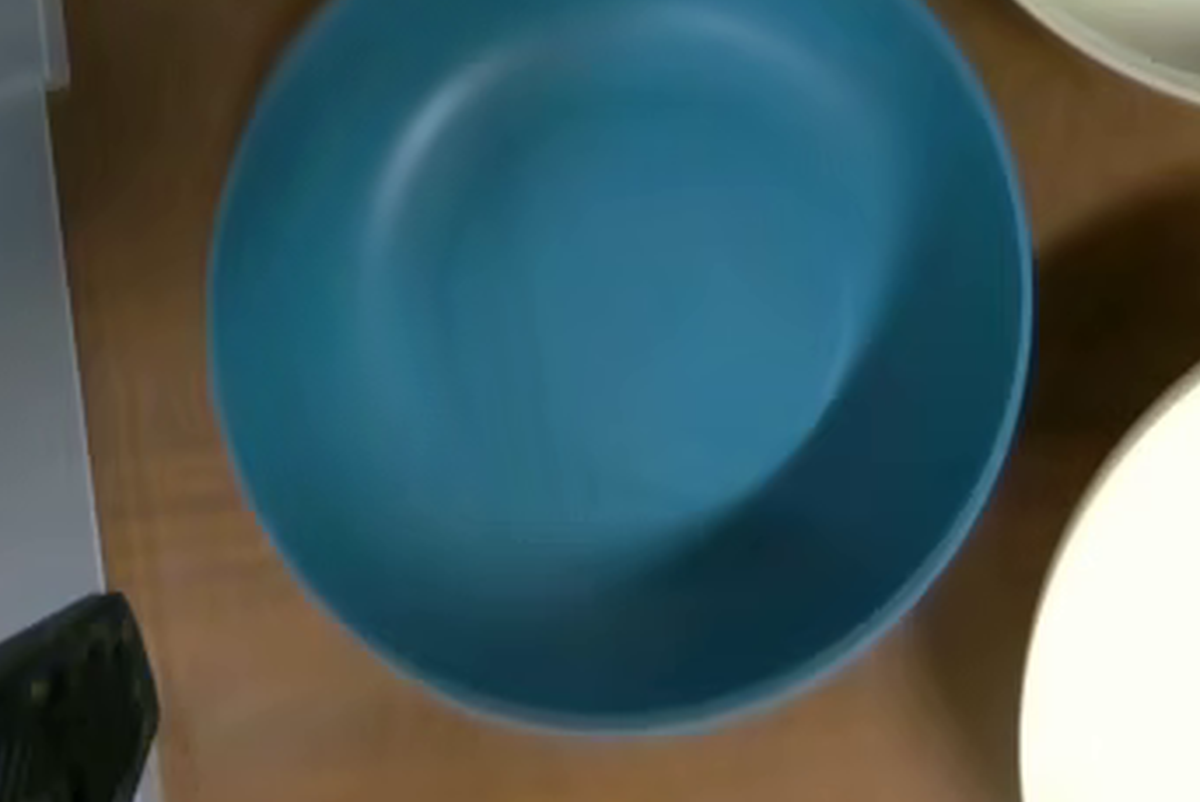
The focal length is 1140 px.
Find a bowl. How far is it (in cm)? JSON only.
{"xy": [620, 239], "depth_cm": 31.5}
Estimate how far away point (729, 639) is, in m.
0.272
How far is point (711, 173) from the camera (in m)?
0.311
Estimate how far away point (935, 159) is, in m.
0.272
